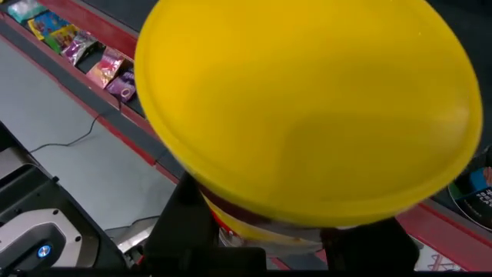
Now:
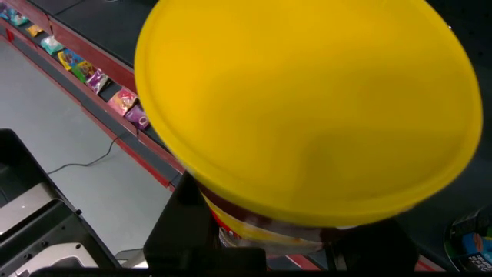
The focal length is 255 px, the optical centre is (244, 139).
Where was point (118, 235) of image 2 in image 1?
[104, 215]
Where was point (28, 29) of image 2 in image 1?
out of view
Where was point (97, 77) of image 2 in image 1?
[73, 47]
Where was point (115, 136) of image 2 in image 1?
[97, 114]
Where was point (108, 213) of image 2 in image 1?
[92, 193]
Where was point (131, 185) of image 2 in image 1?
[116, 164]
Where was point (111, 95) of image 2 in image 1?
[90, 67]
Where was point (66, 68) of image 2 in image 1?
[38, 37]
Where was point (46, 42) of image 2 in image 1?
[14, 9]
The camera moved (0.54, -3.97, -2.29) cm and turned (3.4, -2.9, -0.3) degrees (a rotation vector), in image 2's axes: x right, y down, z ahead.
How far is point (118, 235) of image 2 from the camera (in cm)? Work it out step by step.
Same point in image 1: (104, 215)
Lens distortion: small
Corrected for the turn = (104, 215) rotated by (-3.4, 2.9, 0.3) degrees = (117, 229)
Disparity in y = 229 - 235 = -6 px, too small to triangulate
Estimated depth ~ 119.6 cm
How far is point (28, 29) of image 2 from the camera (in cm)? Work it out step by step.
Same point in image 1: out of view, so can't triangulate
Estimated depth ~ 119.7 cm
